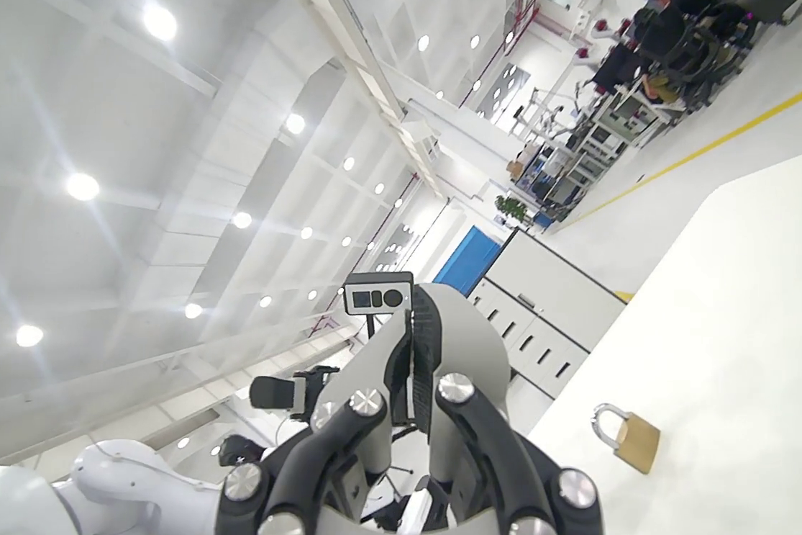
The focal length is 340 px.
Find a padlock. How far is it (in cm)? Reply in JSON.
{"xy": [627, 433], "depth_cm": 30.6}
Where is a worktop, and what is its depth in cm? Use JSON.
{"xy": [735, 404], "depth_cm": 25.5}
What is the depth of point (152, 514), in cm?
45.5
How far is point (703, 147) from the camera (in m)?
2.942
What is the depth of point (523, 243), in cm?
236.0
